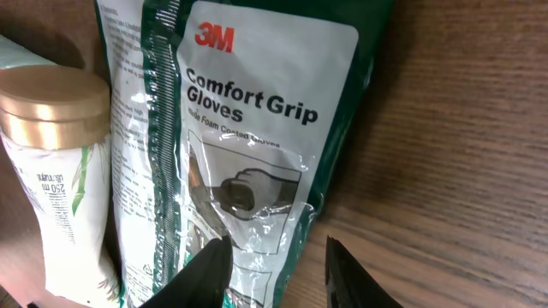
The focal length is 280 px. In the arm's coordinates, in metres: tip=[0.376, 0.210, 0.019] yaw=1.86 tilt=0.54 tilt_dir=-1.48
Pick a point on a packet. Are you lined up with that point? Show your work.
Packet: at (235, 108)
Spot straight below the gripper: (290, 234)
Error right in the image ≈ -0.018 m
Error up in the image ≈ 0.047 m
Image right, in the arm's axes = (cos(yaw), sin(yaw)) = (cos(1.86), sin(1.86)) = (-0.285, 0.958)
Image up, in the arm's axes = (-sin(yaw), cos(yaw)) = (-0.958, -0.285)
Move = error right × image right + error up × image up = -0.018 × (-0.285, 0.958) + 0.047 × (-0.958, -0.285) = (-0.040, -0.031) m
Target = tip + move = (0.376, 0.210) + (-0.040, -0.031) = (0.336, 0.179) m
Distance to move = √((-0.040)² + (-0.031)²) = 0.051 m
Lined up (within 0.02 m)? 0.051 ≥ 0.02, so no
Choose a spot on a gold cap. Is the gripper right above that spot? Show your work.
Gold cap: at (54, 97)
Spot straight below the gripper: (290, 234)
Error right in the image ≈ -0.118 m
Error up in the image ≈ 0.046 m
Image right, in the arm's axes = (cos(yaw), sin(yaw)) = (cos(1.86), sin(1.86)) = (-0.285, 0.958)
Image up, in the arm's axes = (-sin(yaw), cos(yaw)) = (-0.958, -0.285)
Move = error right × image right + error up × image up = -0.118 × (-0.285, 0.958) + 0.046 × (-0.958, -0.285) = (-0.010, -0.126) m
Target = tip + move = (0.376, 0.210) + (-0.010, -0.126) = (0.366, 0.084) m
Distance to move = √((-0.010)² + (-0.126)²) = 0.126 m
Lined up (within 0.02 m)? 0.126 ≥ 0.02, so no
